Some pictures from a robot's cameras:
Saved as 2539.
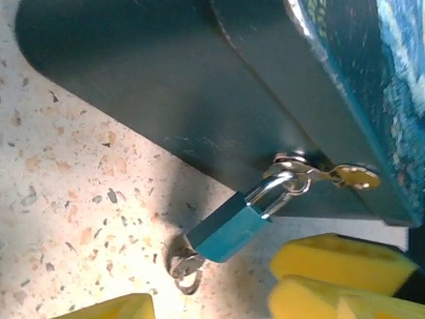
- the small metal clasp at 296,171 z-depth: 13.1 centimeters.
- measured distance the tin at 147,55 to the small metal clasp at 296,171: 6.5 centimeters.
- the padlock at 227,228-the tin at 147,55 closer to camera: The tin.
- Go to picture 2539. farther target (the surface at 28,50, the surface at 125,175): The surface at 125,175.
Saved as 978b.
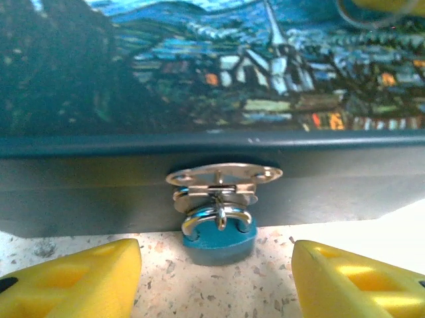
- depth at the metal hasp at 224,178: 6.2 centimeters.
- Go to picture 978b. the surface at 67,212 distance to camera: 8.0 centimeters.
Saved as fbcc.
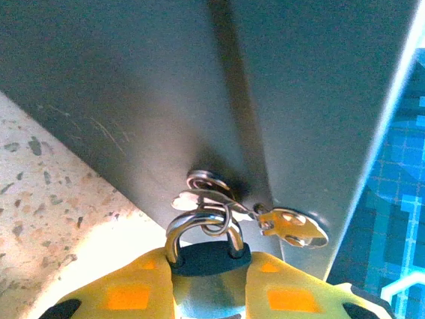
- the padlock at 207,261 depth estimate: 8.5 centimeters.
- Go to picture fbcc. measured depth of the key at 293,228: 8.0 centimeters.
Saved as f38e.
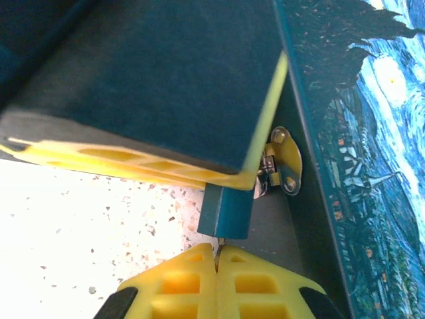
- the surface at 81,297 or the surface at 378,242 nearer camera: The surface at 378,242.
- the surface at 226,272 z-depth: 7.1 centimeters.
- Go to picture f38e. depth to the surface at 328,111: 9.5 centimeters.
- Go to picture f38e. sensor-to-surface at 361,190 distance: 9.5 centimeters.
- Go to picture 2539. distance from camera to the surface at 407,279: 17.4 centimeters.
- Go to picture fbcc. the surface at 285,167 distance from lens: 6.0 centimeters.
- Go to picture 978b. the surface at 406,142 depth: 5.4 centimeters.
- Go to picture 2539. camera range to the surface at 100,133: 12.5 centimeters.
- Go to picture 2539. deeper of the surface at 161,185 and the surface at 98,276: The surface at 161,185.
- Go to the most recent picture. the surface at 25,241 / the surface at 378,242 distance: 14.2 centimeters.
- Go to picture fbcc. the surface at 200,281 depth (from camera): 8.2 centimeters.
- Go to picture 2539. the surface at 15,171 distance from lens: 10.3 centimeters.
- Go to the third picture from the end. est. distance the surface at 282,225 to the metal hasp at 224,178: 6.2 centimeters.
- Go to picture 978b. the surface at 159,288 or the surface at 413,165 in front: The surface at 413,165.
